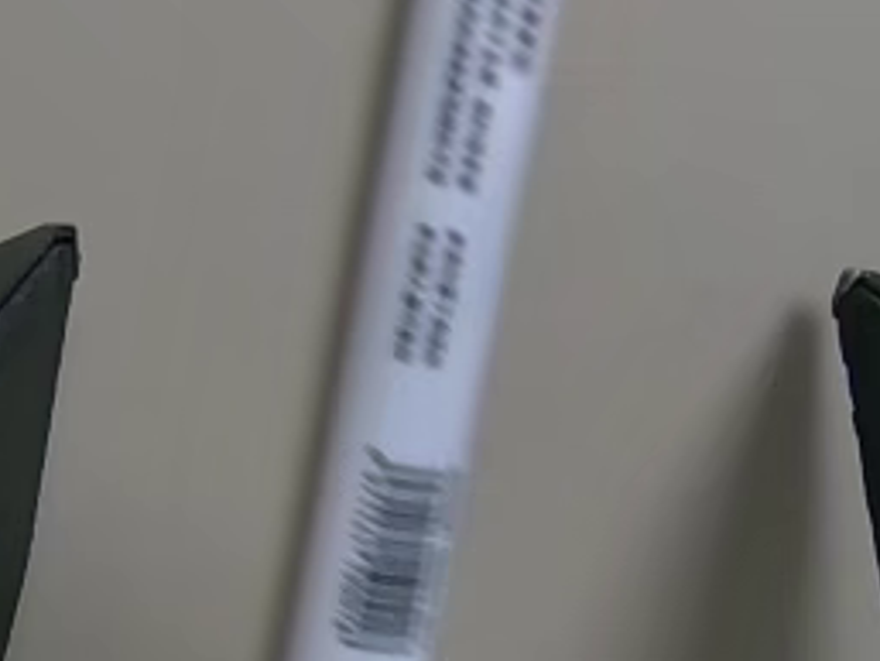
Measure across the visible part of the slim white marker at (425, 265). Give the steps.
Physical span ≈ 1.5 cm
Edges: (356, 252), (501, 280)
Span in the image = √((501 − 356)² + (280 − 252)²) = 148 px
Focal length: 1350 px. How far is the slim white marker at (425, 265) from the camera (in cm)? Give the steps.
Distance from the camera = focal length × physical span ÷ span in the image = 1350 × 1.5 ÷ 148 = 13.7 cm
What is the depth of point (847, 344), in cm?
12.6
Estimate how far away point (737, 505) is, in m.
0.137
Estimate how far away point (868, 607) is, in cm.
13.6
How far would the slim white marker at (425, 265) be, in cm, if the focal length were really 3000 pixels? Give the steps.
Distance from the camera = focal length × physical span ÷ span in the image = 3000 × 1.5 ÷ 148 = 30.4 cm
